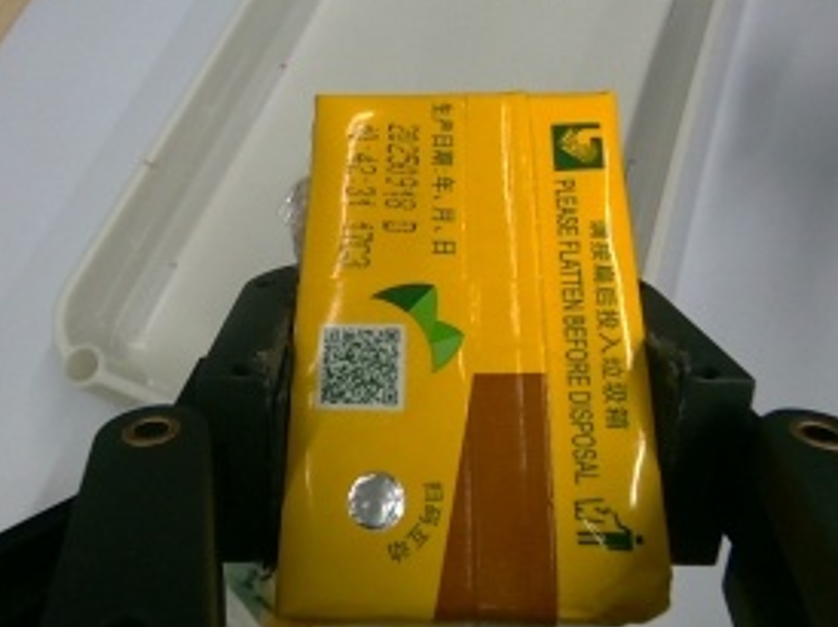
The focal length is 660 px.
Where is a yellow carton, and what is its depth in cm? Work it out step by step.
Pixel: (472, 353)
Edges: (295, 359), (643, 359)
Apparent size = 643 - 295 = 348 px
Actual size ≈ 4.2 cm
Distance = focal length × actual size / apparent size = 660 × 4.2 / 348 = 8.0 cm
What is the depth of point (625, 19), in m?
0.327
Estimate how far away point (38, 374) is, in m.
0.277
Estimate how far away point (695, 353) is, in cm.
7.7
